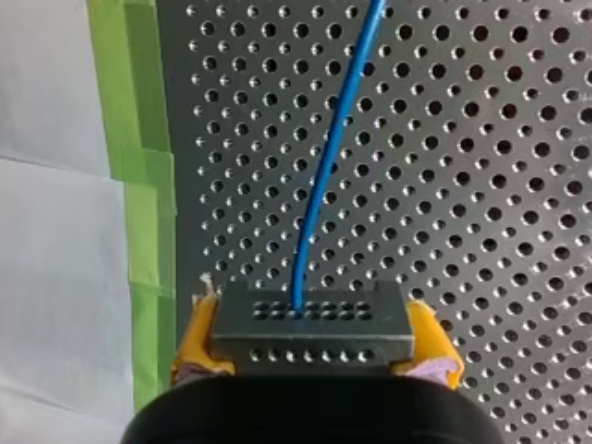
[request] Which is at less depth: the paper at (0, 202) or the green tape at (135, 139)? Tell me briefly.
[reply] The green tape is closest.
[request] Where along the depth axis is the surface at (557, 108), counting from the camera, in m? Tell me briefly.
[reply] It's about 0.302 m away.
[request] Tell me the distance from the viewpoint to the surface at (254, 176). Report lengths in m. Tell me briefly.
[reply] The camera is 0.373 m from the surface at (254, 176).
[request] closer one? the surface at (193, 115) / the surface at (459, 102)
Tell me briefly.
[reply] The surface at (459, 102) is closer to the camera.
[request] Tell me how far it is between the surface at (167, 89) and the paper at (0, 202). Report lengths in m. Tell me briefly.
[reply] Just about 0.190 m.
[request] The surface at (285, 198) — depth, in m? Tell me briefly.
[reply] 0.370 m.
